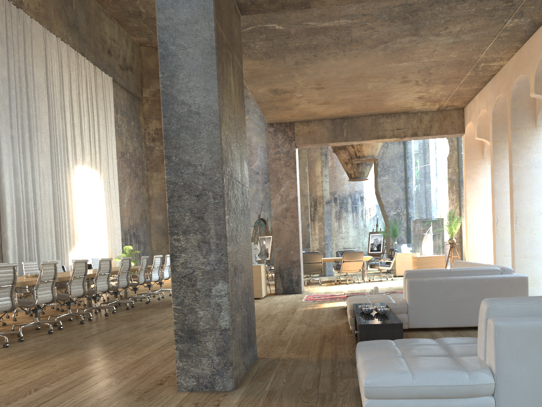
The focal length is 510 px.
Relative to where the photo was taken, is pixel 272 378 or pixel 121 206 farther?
pixel 121 206

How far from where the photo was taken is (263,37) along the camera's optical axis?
7.04 m

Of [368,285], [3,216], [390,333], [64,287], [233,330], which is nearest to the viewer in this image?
[233,330]

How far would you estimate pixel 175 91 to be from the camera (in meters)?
3.90

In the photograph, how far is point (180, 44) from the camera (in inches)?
154

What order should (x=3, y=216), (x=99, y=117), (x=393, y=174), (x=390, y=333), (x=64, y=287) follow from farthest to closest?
(x=99, y=117)
(x=393, y=174)
(x=3, y=216)
(x=64, y=287)
(x=390, y=333)

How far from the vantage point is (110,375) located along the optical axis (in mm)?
4331

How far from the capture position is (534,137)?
8.19 metres

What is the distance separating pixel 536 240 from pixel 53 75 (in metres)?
15.9

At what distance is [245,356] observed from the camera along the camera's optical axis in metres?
4.17

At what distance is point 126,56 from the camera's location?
24916mm

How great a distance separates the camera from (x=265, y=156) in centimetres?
2638

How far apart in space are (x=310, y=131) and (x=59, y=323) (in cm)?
669

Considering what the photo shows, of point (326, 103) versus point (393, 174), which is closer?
point (326, 103)

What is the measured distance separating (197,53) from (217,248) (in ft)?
4.72

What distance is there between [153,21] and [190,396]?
23.3 meters

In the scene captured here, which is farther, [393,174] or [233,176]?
[393,174]

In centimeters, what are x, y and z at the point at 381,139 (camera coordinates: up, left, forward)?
(139, -243, 1132)

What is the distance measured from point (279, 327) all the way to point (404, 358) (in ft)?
12.4

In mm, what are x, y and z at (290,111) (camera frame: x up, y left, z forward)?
(1867, -410, 10737)

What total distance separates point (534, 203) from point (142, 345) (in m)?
6.39

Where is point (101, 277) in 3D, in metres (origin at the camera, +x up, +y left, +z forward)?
(-1.31, 3.02, 8.96)

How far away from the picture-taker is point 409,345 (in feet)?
10.7
